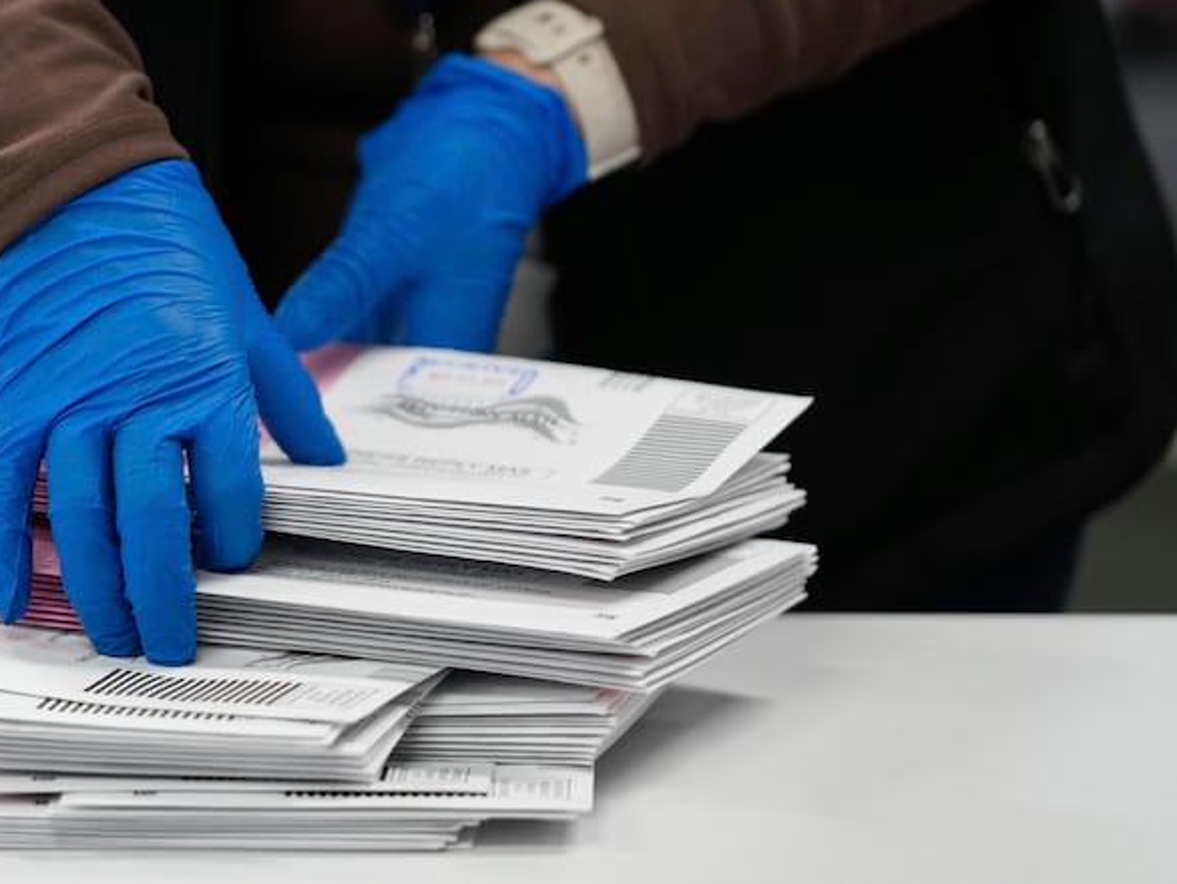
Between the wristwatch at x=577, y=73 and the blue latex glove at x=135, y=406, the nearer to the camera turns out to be the blue latex glove.
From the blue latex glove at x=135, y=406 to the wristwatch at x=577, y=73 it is 27 cm.
